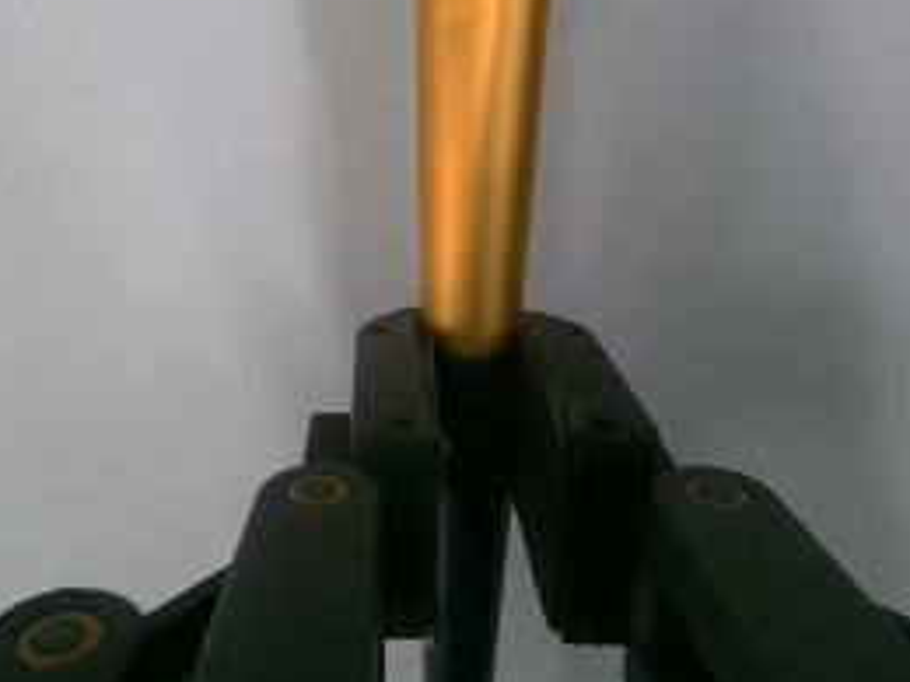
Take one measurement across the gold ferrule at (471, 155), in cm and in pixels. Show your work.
Actual size ≈ 1.3 cm
Opposite edges: (418, 155), (533, 155)
Apparent size = 533 - 418 = 115 px
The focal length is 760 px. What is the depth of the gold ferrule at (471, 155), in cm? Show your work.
Depth = focal length * actual size / apparent size = 760 * 1.3 / 115 = 8.6 cm
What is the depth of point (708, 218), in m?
0.12
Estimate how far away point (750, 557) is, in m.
0.06
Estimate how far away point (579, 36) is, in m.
0.11
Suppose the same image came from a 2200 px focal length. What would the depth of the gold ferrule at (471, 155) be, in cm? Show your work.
Depth = focal length * actual size / apparent size = 2200 * 1.3 / 115 = 24.9 cm
